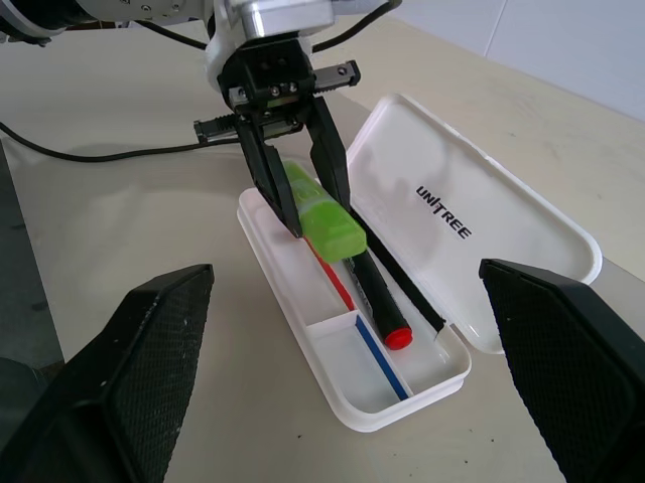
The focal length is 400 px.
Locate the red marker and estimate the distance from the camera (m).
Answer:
[380, 305], 0.233 m

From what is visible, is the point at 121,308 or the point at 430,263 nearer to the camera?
the point at 121,308

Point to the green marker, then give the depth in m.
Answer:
(325, 216), 0.213 m

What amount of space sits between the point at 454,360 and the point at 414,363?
0.02 meters

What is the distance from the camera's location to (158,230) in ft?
0.90

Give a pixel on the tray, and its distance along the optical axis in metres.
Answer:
(398, 397), 0.207 metres

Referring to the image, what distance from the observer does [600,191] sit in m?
0.40

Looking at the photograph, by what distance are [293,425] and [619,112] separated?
0.62 meters

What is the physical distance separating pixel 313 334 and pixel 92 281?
139mm

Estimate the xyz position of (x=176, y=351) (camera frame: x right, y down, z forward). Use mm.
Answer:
(-27, 21, 76)

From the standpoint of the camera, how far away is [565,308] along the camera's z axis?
0.07m

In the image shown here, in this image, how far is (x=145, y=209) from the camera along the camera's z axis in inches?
11.34

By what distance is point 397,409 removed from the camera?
0.19 meters

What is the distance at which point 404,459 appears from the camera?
0.622ft

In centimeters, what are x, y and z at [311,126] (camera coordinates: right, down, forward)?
(-0.4, -7.1, 24.1)

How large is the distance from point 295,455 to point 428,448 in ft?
0.22

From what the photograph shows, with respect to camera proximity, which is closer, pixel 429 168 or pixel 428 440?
pixel 428 440

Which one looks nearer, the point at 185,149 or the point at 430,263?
the point at 430,263

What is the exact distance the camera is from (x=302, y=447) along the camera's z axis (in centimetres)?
18.6

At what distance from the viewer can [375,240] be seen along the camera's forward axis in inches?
10.90
